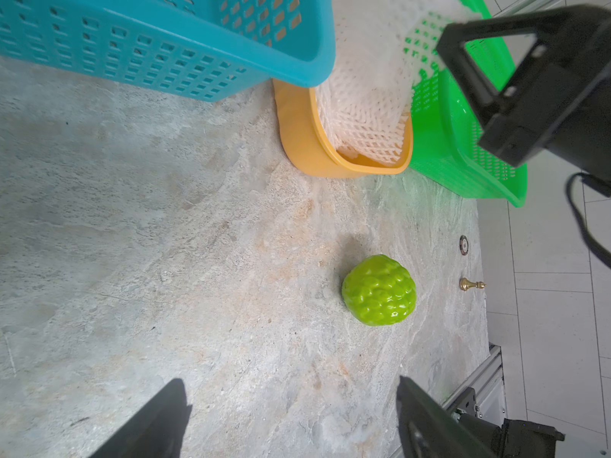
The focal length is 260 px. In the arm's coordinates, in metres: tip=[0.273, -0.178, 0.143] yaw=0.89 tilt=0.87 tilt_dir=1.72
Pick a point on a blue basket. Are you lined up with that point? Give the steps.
Blue basket: at (201, 50)
Going straight down, the gripper lands at: (187, 329)
Offset right in the picture ≈ -0.030 m (measured in the arm's xy plane; from this camera angle, the point appears right of the landing spot)
Offset up in the picture ≈ 0.134 m
Picture right, in the arm's axes = (cos(yaw), sin(yaw)) = (cos(0.89), sin(0.89)) = (0.629, 0.777)
Picture up, in the arm's axes = (-sin(yaw), cos(yaw)) = (-0.777, 0.629)
Move = offset right * picture right + offset up * picture up = -0.030 * (0.629, 0.777) + 0.134 * (-0.777, 0.629) = (-0.123, 0.061) m
Target = tip + move = (0.273, -0.178) + (-0.123, 0.061) = (0.150, -0.117) m
Distance to move = sqrt((-0.123)^2 + 0.061^2) = 0.137 m
Lined up (within 0.02 m)? 0.137 >= 0.02, so no
